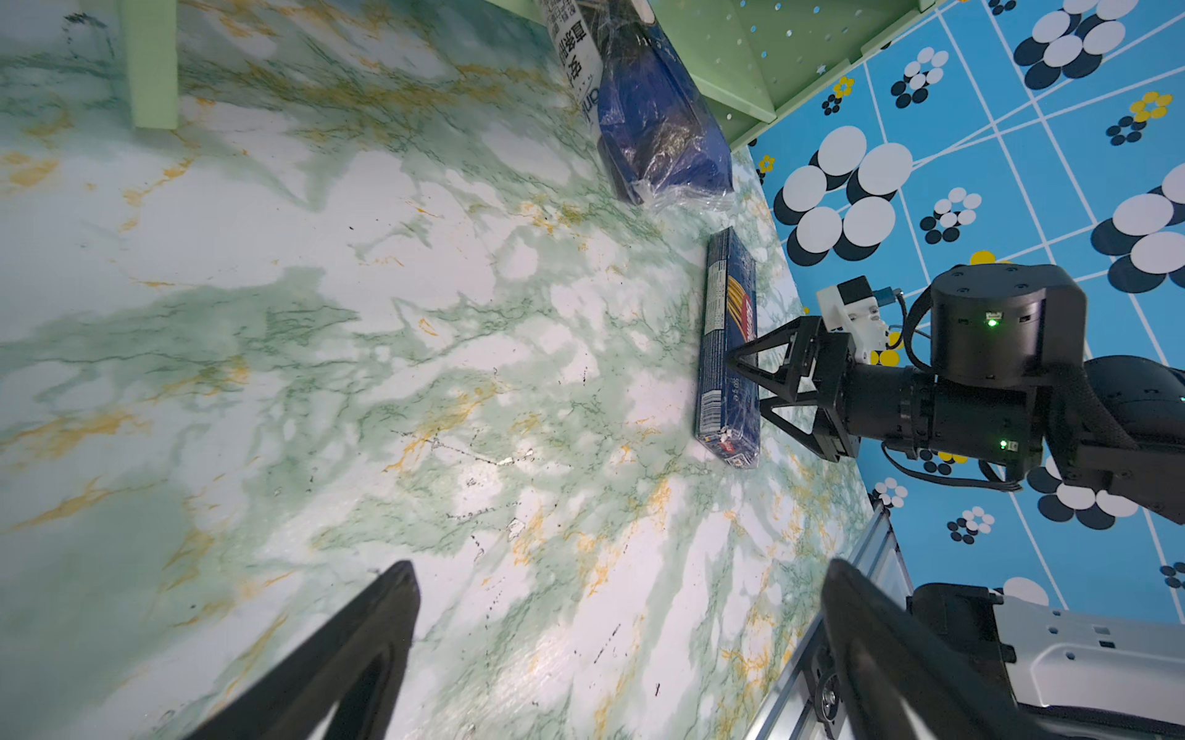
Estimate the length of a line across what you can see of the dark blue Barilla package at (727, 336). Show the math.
Real size ~ 27.0 cm
Edges: (727, 229), (727, 462)
Size in the image = 462 - 229 = 233 px
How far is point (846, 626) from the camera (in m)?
0.08
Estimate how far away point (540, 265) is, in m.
0.32
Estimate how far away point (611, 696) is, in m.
0.25
